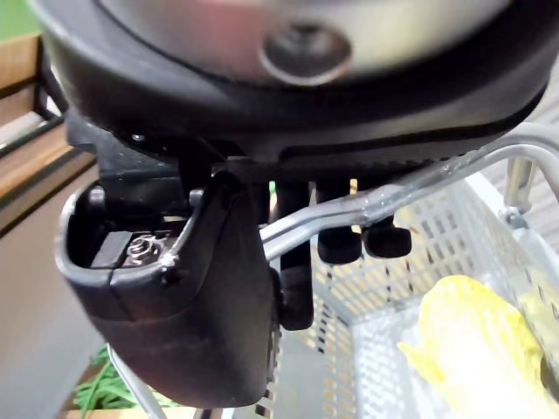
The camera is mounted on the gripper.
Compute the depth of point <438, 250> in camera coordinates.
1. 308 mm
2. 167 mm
1
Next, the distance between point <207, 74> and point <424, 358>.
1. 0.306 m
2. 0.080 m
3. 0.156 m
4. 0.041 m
1
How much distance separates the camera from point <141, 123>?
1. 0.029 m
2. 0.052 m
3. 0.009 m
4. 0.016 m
2
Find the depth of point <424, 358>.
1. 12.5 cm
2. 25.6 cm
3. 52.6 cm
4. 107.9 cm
2
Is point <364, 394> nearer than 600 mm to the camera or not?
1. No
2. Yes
2
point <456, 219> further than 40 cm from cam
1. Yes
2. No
2
